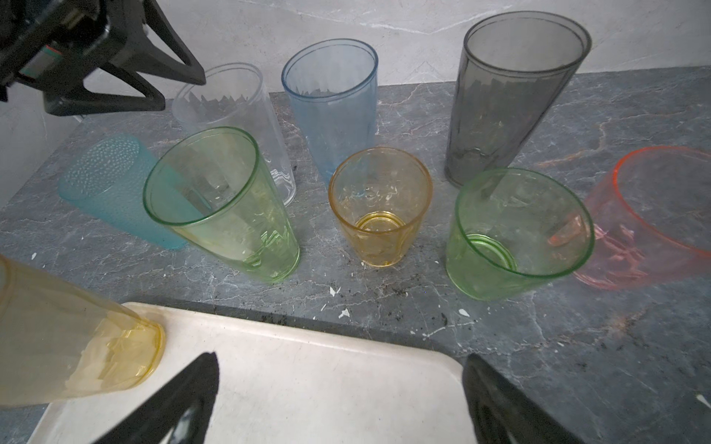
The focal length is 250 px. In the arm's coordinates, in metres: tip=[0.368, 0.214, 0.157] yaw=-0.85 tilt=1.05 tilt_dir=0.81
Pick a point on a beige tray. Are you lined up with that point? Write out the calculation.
Beige tray: pixel (307, 384)
Going straight down, the gripper lands at: (368, 383)
Gap right in the picture ≈ -0.054 m
Gap up in the picture ≈ -0.001 m
Picture right, in the arm's axes = (cos(yaw), sin(yaw)) = (cos(-0.85), sin(-0.85)) = (0.660, -0.751)
Picture up, in the arm's axes = (-sin(yaw), cos(yaw)) = (0.751, 0.660)
Move = gap right · picture right + gap up · picture up = -0.054 · (0.660, -0.751) + (-0.001) · (0.751, 0.660) = (-0.036, 0.040) m
New position = tip + move = (0.368, 0.214) + (-0.036, 0.040) = (0.332, 0.254) m
Distance to move = √((-0.036)² + 0.040²) = 0.054 m
Lined up (within 0.02 m)? 0.054 ≥ 0.02, so no
